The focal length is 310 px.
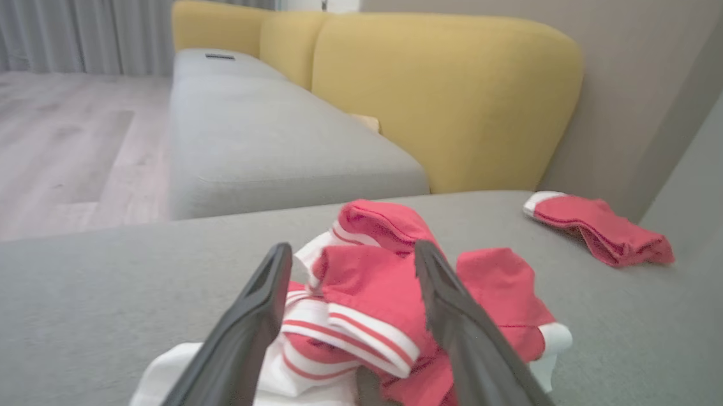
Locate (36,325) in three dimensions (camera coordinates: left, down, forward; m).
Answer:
(0.234, 0.087, 0.200)

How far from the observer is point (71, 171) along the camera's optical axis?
1160 millimetres

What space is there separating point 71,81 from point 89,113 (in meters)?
1.07

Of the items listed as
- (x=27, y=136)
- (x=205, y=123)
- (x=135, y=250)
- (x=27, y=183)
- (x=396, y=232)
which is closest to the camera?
(x=396, y=232)

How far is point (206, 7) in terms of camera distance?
2.35m

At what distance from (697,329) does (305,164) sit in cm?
61.7

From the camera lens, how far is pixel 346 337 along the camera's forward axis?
0.507ft

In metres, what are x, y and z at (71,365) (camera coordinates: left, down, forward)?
(0.187, 0.104, 0.180)

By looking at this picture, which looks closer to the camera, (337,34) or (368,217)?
(368,217)

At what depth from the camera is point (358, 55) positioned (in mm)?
1168

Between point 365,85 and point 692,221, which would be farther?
point 365,85

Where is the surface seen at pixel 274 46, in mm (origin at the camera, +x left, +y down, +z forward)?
(585, -1053, 2138)

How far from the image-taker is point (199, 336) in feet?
0.70

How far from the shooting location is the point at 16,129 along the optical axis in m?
1.44

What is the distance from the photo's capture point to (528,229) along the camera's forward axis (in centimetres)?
45.6

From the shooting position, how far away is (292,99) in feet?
3.52

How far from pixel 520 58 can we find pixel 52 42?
12.415 ft

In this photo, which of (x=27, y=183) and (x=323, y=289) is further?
(x=27, y=183)

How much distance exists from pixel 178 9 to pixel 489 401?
3010 mm

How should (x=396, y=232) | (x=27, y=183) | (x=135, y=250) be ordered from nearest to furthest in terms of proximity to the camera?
(x=396, y=232)
(x=135, y=250)
(x=27, y=183)

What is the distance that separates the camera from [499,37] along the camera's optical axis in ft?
2.25

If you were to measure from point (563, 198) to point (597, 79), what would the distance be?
484mm

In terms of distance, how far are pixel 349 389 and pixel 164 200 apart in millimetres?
1132
